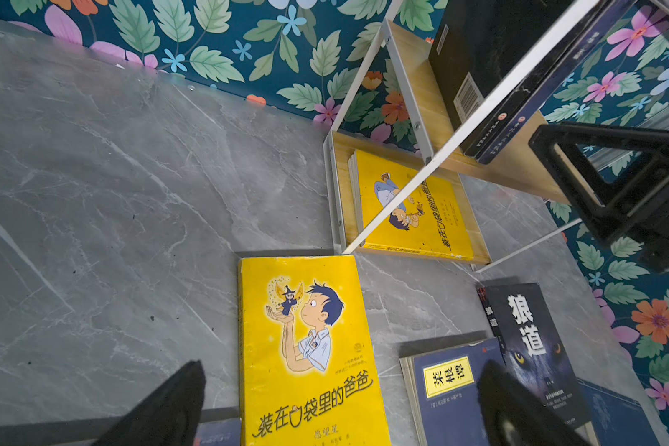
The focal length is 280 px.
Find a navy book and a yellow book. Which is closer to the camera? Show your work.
Navy book: at (441, 373), depth ≈ 35.9 cm
Yellow book: at (310, 391), depth ≈ 28.8 cm
Depths: 28.8 < 35.9
Closer to the camera: yellow book
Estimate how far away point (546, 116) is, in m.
0.618
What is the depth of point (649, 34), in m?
0.490
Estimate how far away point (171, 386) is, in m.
0.079
